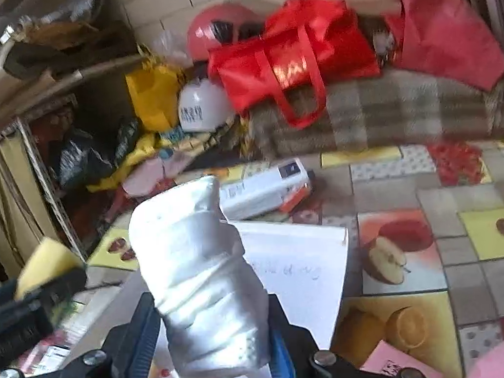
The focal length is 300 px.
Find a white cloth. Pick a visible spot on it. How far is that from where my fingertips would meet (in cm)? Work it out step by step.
Where the fingertips would meet: at (211, 306), depth ≈ 12.9 cm
White cloth: at (209, 294), depth ≈ 10.4 cm
Forward = object depth - fingertip depth = 10.4 - 12.9 = -2.5 cm
Right of the fingertips ≈ -0.1 cm
Down from the fingertips ≈ -1.1 cm
Straight-line distance = √(forward² + right² + down²) = √((-2.5)² + (-0.1)² + (-1.1)²) = 2.7 cm
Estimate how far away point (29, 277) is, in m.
0.19
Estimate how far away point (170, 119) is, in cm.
92.1
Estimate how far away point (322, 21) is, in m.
0.52
